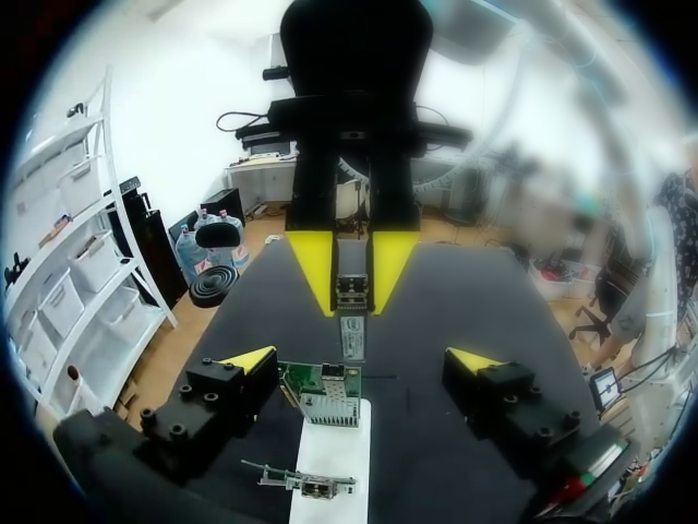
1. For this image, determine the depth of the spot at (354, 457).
189 mm
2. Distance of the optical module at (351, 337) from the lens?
115 mm
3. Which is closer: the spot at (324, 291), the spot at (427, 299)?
The spot at (324, 291)
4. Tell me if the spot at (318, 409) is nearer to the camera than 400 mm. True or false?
True
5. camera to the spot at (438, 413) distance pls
237 mm
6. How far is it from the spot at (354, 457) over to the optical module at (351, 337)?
190 mm
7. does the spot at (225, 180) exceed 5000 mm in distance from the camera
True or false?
False
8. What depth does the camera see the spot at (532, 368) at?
266 mm
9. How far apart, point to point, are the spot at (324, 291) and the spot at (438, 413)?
253 mm
